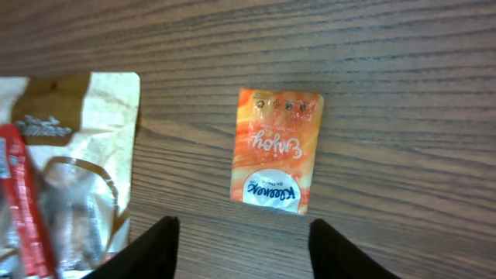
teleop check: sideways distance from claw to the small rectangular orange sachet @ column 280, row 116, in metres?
right: 0.020 metres
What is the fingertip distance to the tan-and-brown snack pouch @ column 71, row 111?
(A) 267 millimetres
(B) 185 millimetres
B
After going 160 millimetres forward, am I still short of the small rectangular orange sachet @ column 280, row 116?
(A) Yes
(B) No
B
